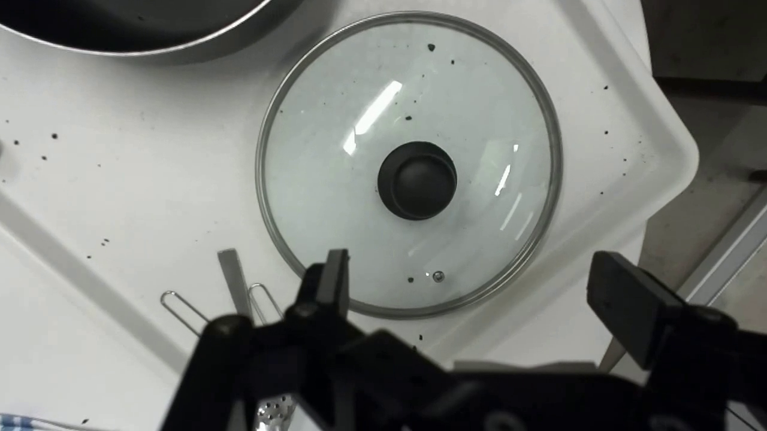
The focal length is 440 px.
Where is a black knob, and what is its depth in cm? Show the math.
Position in the image: (416, 174)
Opposite edges: (377, 180), (456, 180)
Size in the image = 456 - 377 = 79 px
Physical size ~ 5.9 cm
Depth = focal length * physical size / size in the image = 440 * 5.9 / 79 = 32.9 cm
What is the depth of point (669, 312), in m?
0.12
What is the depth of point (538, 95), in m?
0.36
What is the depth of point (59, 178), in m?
0.34
